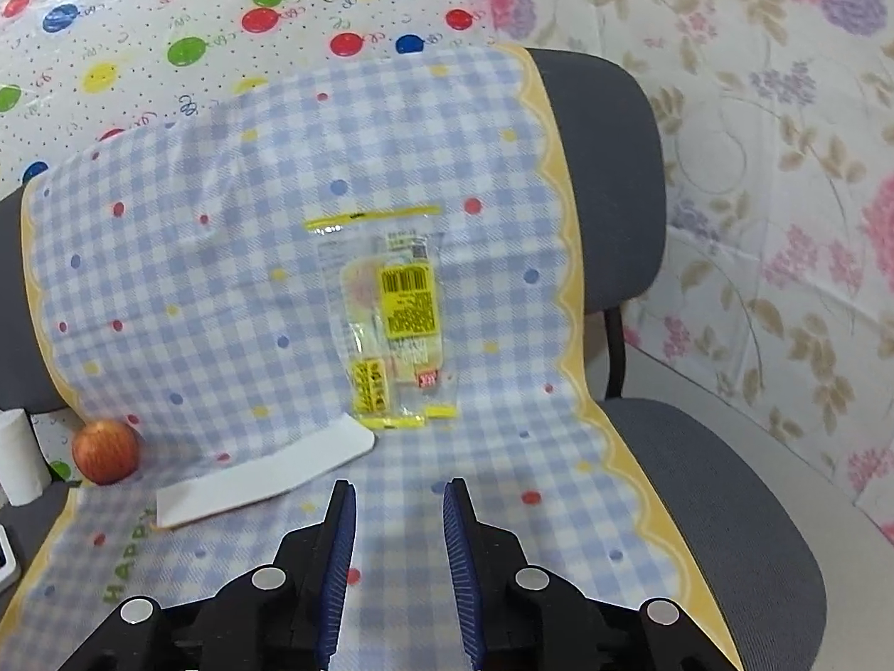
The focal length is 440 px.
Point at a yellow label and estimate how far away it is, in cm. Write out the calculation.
Pixel: (405, 285)
Endpoints: (403, 264), (413, 336)
Size in the image = √((413 - 403)² + (336 - 264)²) = 73 px
True size ≈ 6.7 cm
Distance from the camera = focal length × true size / size in the image = 440 × 6.7 / 73 = 40.4 cm
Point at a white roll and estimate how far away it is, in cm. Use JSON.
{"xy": [26, 478], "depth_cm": 38.6}
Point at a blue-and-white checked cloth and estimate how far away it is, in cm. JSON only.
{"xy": [180, 308], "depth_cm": 37.2}
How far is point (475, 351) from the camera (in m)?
0.42
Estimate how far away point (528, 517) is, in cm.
30.5
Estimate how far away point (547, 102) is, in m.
0.33
